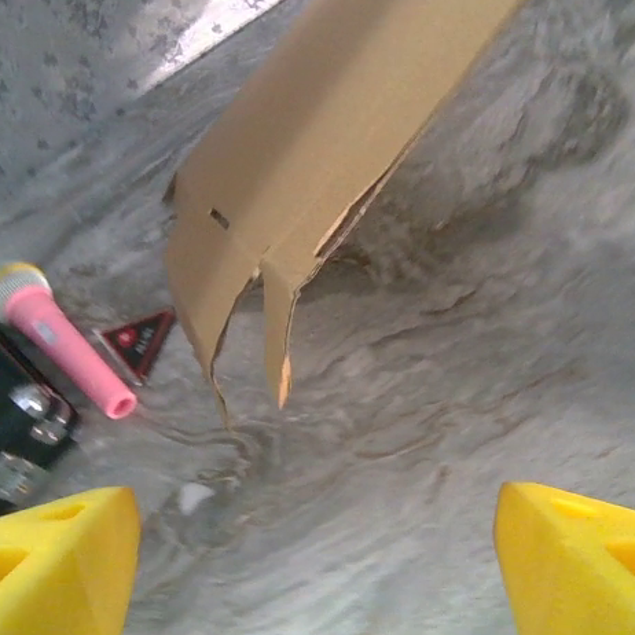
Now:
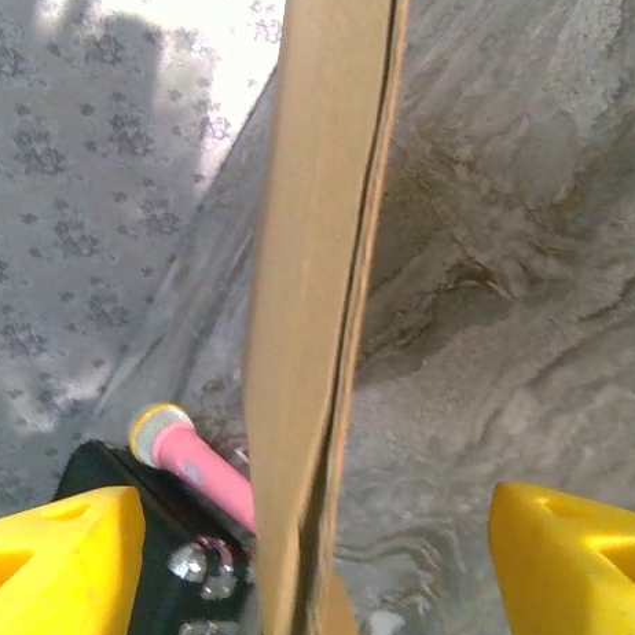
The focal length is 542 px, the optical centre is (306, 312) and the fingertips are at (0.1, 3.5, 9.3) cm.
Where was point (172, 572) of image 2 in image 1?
[14, 402]
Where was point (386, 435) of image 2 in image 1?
[244, 352]
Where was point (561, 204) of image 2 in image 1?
[435, 232]
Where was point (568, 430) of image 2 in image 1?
[388, 382]
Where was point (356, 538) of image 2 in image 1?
[190, 425]
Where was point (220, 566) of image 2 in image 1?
[56, 415]
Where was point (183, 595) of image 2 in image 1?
[17, 425]
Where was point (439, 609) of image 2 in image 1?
[246, 488]
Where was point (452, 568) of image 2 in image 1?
[269, 460]
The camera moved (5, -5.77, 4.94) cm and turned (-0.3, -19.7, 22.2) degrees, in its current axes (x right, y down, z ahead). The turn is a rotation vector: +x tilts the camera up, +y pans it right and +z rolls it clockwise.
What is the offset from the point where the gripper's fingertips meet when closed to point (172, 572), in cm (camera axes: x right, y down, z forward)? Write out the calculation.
In image 1: (14, 402)
Lens distortion: small
Without the rotation = (14, 402) rotated by (0.3, 19.7, -22.2) degrees = (268, 450)
Parallax in y = 450 − 572 = -122 px
Pixels from centre = 450 − 312 = 138 px
Depth = (focal length × move down − pixels from centre × move ahead) ÷ parallax = (542 × (-5.77) − 138 × 4.94) ÷ (-122) = (-3127.34 − 681.72) ÷ (-122) = -3809.06 ÷ (-122) = 31.2 cm
Right of the camera ≈ -7.8 cm
Down from the camera ≈ 15.1 cm
From the fingertips = (right, down, depth) − fingertips = (-7.8, 15.1, 31.2) − (0.1, 3.5, 9.3) = (-7.9, 11.6, 21.9) cm
Would the fingertips close on that exact spot? no
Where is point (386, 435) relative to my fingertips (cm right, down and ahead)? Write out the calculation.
In image 1: (244, 352)
Lens distortion: small
Without the rotation = (244, 352) rotated by (0.3, 19.7, -22.2) degrees = (448, 335)
Parallax in y = 335 − 435 = -100 px
Pixels from centre = 335 − 312 = 23 px
Depth = (focal length × move down − pixels from centre × move ahead) ÷ parallax = (542 × (-5.77) − 23 × 4.94) ÷ (-100) = (-3127.34 − 113.62) ÷ (-100) = -3240.96 ÷ (-100) = 32.4 cm
Right of the camera = (x − centre x) × depth ÷ focal length = (386 − 306) × 32.4 ÷ 542 = 4.8 cm
Down from the camera = (y − centre y) × depth ÷ focal length = (435 − 312) × 32.4 ÷ 542 = 7.4 cm
From the fingertips = (right, down, depth) − fingertips = (4.8, 7.4, 32.4) − (0.1, 3.5, 9.3) = (4.7, 3.9, 23.1) cm
Would the fingertips close on that exact spot? no
